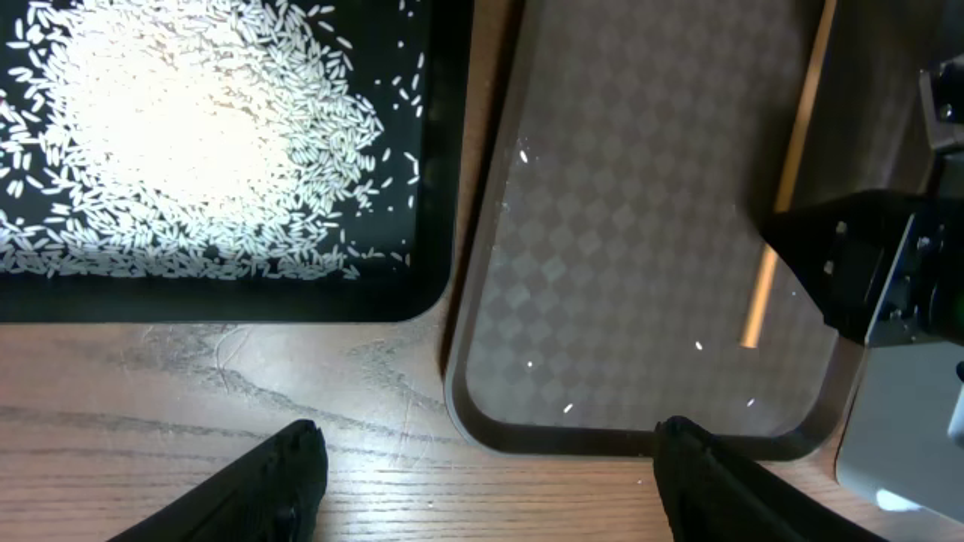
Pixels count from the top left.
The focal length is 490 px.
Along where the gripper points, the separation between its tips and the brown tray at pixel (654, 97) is 8.1 in.
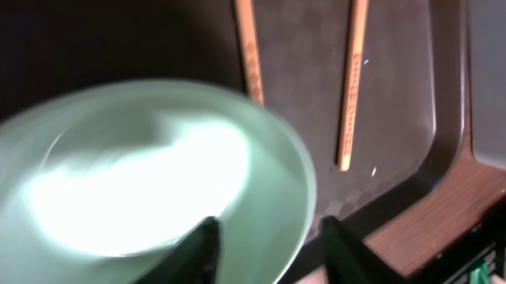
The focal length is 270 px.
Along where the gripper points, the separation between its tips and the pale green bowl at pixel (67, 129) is 0.9 in.
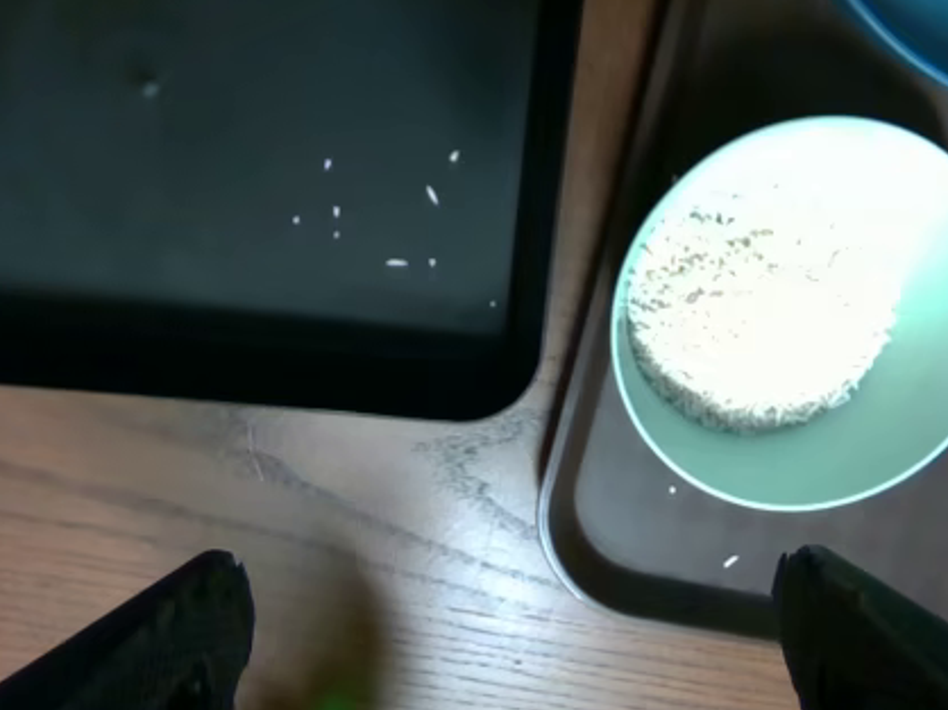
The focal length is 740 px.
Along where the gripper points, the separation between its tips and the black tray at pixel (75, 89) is 6.9 in.
